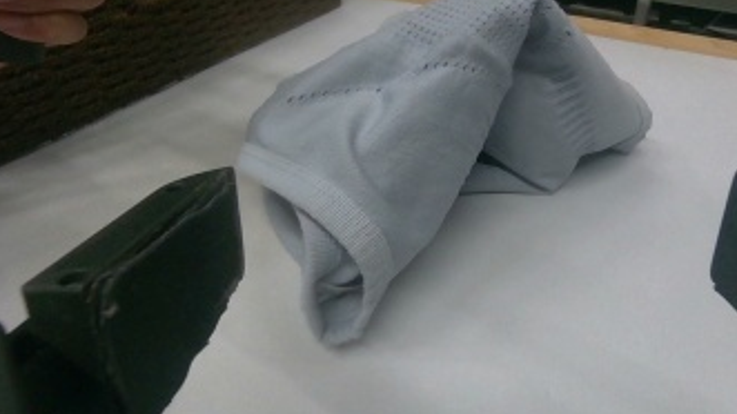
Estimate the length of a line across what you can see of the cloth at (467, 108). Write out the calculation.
Physical span ≈ 18.3 cm
Edge pixels: (280, 238), (579, 31)
Apparent span = √((579 − 280)² + (238 − 31)²) = 364 px
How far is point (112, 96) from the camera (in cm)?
36.6
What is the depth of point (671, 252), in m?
0.24
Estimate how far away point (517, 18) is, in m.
0.20
